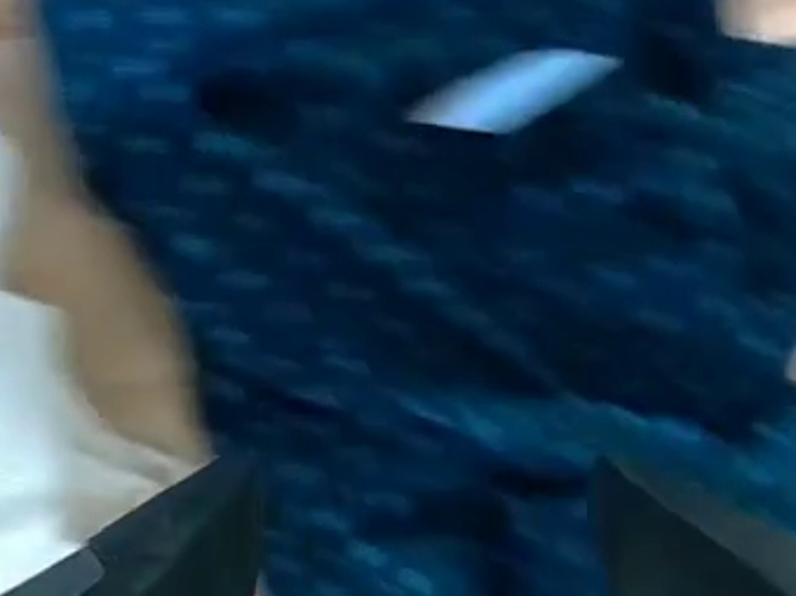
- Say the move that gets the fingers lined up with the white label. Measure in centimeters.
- Move the gripper 2.8 cm to the right and 5.0 cm up.
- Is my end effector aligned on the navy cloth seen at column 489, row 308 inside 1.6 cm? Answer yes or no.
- No.
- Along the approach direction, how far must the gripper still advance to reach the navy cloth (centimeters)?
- I'd say 12.7 cm.
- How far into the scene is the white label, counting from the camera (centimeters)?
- Close to 23.2 cm.
